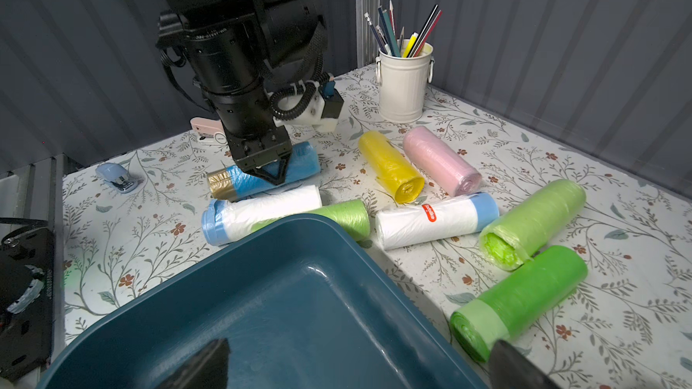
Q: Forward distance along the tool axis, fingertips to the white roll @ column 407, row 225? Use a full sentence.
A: The approach-axis offset between the TCP and the white roll @ column 407, row 225 is 20.2 centimeters.
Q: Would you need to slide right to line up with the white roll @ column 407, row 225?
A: Yes.
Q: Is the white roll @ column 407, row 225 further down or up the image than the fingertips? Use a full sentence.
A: The white roll @ column 407, row 225 is further up in the image.
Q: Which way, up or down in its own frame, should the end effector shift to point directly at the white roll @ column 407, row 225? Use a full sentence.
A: In the gripper's frame, the vertical direction toward the white roll @ column 407, row 225 is down.
